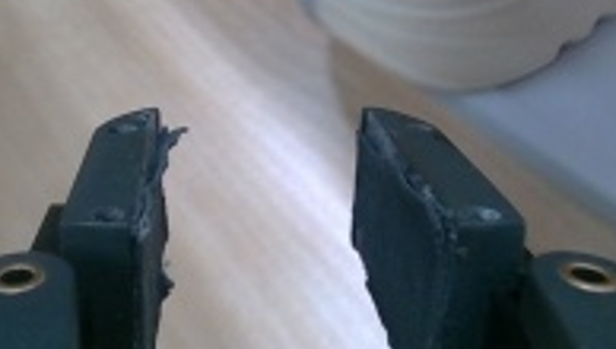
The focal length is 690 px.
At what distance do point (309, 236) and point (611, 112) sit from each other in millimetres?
99

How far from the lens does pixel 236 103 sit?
0.254m

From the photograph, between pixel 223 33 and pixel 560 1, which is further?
pixel 223 33

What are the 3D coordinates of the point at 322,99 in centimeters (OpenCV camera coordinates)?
(0.4, -2.7, 25.1)

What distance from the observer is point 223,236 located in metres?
0.226

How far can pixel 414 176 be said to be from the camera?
0.086 meters

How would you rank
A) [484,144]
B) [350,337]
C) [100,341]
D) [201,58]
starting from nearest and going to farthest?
[100,341] < [350,337] < [484,144] < [201,58]

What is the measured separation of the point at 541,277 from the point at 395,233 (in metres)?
0.022

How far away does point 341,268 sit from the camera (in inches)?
8.49

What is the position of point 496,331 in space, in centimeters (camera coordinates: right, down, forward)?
(2.0, 1.7, 8.0)

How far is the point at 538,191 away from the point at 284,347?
0.090 m

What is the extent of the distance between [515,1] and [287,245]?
9.8 cm

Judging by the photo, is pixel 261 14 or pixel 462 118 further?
pixel 261 14

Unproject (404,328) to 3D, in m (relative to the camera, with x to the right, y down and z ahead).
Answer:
(0.012, 0.019, 0.090)

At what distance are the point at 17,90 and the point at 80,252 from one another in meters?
0.228

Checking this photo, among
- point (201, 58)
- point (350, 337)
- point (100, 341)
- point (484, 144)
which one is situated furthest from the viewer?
point (201, 58)

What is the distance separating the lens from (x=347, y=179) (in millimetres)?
232

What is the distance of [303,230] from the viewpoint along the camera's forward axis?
0.735 ft

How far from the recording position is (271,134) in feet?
0.803

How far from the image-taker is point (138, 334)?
2.99 inches

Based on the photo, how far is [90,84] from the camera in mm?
269

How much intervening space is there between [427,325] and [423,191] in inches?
0.59

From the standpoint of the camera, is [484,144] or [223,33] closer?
[484,144]
